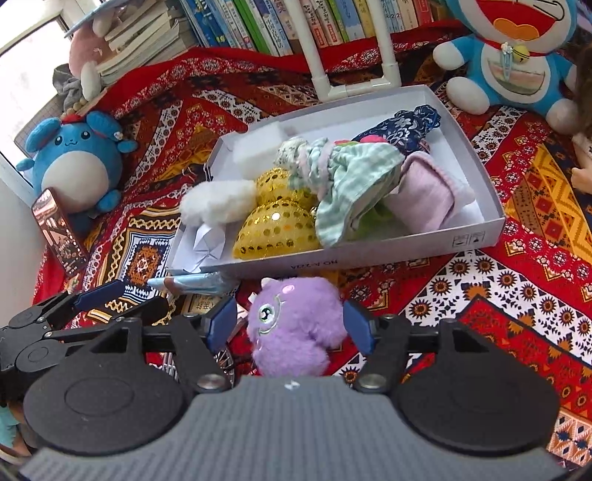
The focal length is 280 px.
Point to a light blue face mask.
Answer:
(195, 283)

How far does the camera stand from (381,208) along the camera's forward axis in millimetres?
206

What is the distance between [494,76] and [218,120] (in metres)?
0.411

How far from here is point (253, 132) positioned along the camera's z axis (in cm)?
30.9

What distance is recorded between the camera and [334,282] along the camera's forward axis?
21.3 cm

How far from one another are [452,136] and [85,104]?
60.3cm

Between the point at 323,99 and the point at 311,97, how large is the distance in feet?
0.140

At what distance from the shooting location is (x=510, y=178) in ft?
0.660

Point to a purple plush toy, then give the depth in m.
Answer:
[296, 326], 0.175 m

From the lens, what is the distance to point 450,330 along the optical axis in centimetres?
7.6

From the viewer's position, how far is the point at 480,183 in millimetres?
190

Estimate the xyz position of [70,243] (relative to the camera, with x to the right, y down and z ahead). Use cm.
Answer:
(-39.9, 1.3, 37.7)

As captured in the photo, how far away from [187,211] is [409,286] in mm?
219

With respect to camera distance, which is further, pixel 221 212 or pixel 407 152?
pixel 221 212

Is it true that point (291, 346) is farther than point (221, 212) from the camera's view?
No

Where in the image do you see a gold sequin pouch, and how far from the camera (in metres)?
[278,229], 0.224 metres

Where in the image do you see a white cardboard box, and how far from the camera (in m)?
(370, 255), 0.196 m

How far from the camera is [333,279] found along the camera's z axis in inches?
8.45

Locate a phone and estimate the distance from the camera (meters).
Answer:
(59, 236), 0.370 meters

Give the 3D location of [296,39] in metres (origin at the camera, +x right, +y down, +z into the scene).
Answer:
(0.005, -0.306, 0.348)

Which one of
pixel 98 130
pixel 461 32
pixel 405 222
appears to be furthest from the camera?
pixel 98 130

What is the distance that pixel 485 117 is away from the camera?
0.848 feet
